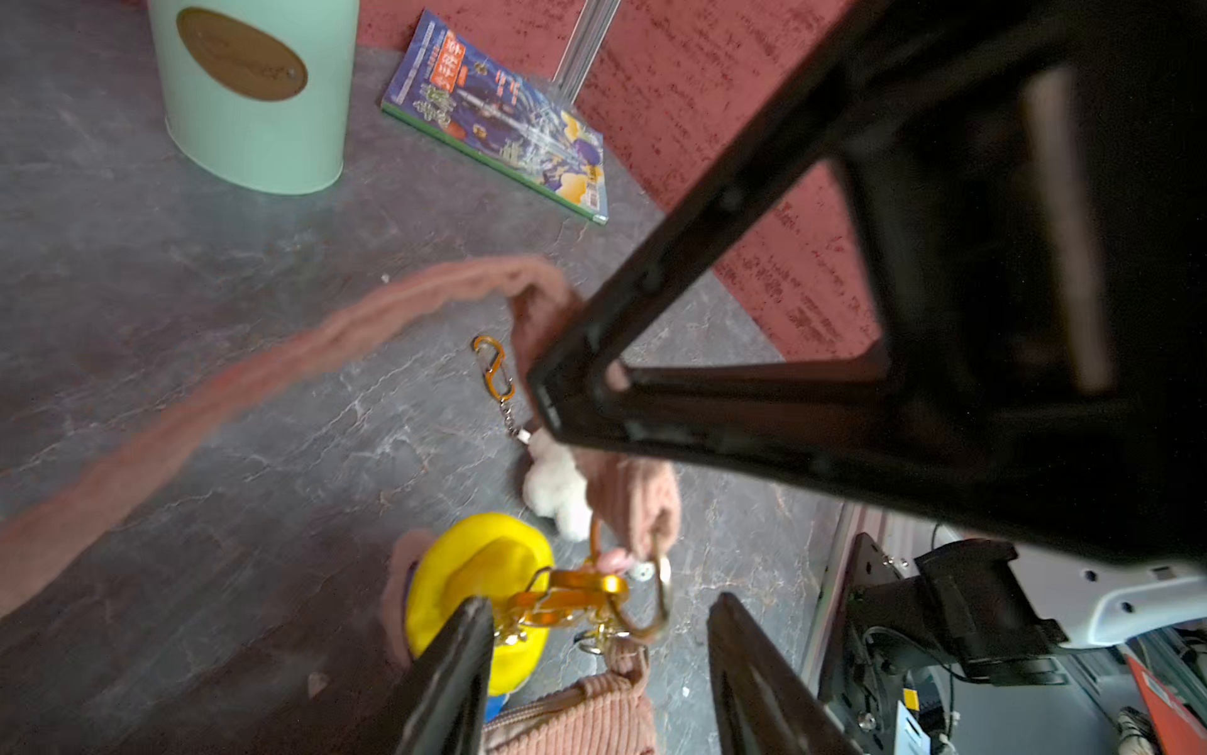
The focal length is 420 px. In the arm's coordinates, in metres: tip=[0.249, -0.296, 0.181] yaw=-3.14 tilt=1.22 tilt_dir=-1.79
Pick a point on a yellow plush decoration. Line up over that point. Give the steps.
Yellow plush decoration: pixel (488, 557)
Spot straight below the gripper: (418, 689)
Error right in the image ≈ -0.008 m, after correcting for the viewing angle (in raw pixels, the point is right of the landing spot)
Error up in the image ≈ 0.028 m
Image right, in the arm's axes = (cos(yaw), sin(yaw)) = (cos(-3.14), sin(-3.14)) = (-1.000, -0.002)
Image up, in the arm's axes = (-sin(yaw), cos(yaw)) = (0.002, -1.000)
Move = error right × image right + error up × image up = -0.008 × (-1.000, -0.002) + 0.028 × (0.002, -1.000) = (0.008, -0.028) m
Goal = tip + move = (0.249, -0.296) + (0.008, -0.028) = (0.257, -0.324) m
Length of the move = √(0.008² + (-0.028)²) = 0.029 m
Lined up before the move (within 0.02 m)? 0.029 ≥ 0.02, so no
